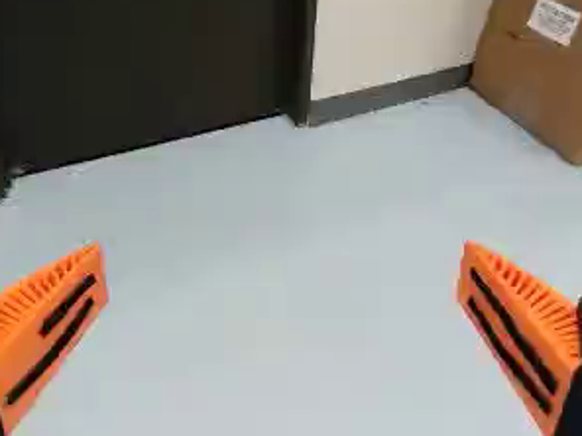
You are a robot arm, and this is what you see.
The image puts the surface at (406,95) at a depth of 1.61 metres.
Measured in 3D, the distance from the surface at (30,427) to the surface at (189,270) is 0.43 metres.
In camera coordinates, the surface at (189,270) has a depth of 1.15 metres.
